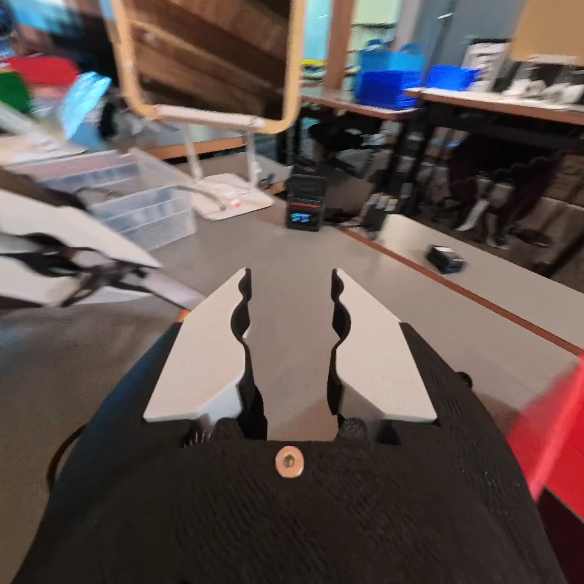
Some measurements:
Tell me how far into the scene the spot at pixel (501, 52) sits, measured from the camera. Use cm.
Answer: 168.4
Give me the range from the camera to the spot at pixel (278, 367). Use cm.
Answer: 28.5
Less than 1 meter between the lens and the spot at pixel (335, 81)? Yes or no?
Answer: no
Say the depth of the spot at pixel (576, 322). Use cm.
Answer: 37.2
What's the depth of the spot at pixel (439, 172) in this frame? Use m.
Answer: 3.096
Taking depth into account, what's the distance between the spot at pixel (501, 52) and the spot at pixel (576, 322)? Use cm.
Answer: 236.6
